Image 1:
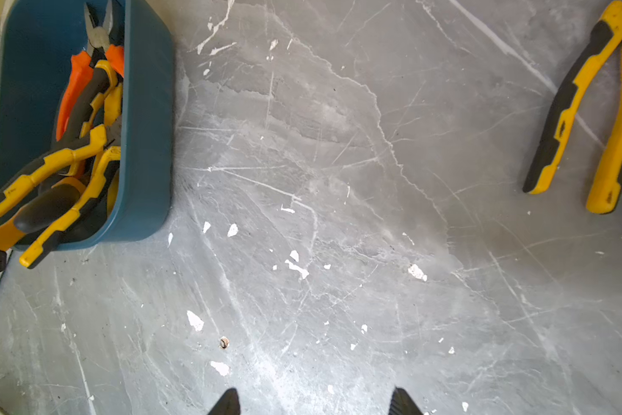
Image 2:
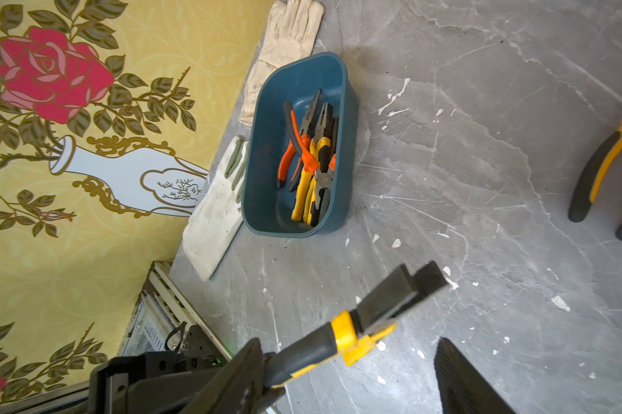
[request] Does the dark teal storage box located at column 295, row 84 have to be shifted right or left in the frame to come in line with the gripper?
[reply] right
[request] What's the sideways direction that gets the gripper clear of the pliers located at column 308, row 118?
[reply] right
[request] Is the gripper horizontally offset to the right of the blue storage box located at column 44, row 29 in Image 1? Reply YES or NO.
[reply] YES
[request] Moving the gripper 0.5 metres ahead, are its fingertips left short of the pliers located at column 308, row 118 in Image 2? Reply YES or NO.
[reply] NO
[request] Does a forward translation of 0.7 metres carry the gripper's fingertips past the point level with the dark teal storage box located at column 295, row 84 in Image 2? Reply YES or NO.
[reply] YES
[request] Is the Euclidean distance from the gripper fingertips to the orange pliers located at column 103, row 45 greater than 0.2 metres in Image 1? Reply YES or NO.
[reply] YES
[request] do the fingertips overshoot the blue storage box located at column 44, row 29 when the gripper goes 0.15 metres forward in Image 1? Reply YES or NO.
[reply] NO
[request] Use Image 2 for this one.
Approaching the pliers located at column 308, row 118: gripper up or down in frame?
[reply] up
